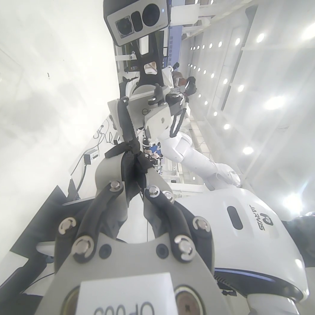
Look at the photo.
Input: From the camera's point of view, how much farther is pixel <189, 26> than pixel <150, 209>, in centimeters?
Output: About 539.6cm.
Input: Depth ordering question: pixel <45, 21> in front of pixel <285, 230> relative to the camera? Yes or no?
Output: Yes.
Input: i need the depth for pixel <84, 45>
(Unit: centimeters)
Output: About 38.3cm.
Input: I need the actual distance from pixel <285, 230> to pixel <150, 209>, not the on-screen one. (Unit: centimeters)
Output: About 53.2cm.
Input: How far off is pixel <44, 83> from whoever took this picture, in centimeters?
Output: About 24.5cm.
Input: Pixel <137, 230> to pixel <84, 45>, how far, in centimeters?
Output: About 60.4cm.
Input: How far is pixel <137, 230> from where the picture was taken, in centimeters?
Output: About 41.5cm.
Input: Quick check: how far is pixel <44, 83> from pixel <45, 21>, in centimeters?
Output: About 12.7cm.
